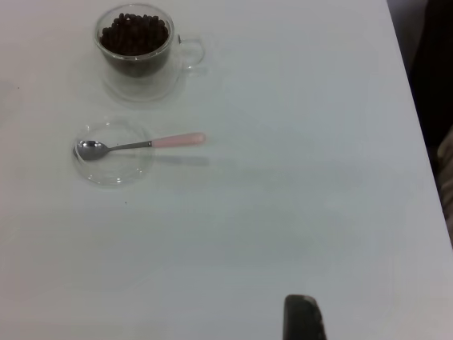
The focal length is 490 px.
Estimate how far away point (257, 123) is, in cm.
57.2
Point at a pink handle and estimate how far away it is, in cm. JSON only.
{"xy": [190, 139], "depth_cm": 55.8}
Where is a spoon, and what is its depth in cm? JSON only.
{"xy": [90, 150], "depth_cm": 54.0}
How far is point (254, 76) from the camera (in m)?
0.606
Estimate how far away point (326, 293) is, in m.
0.477
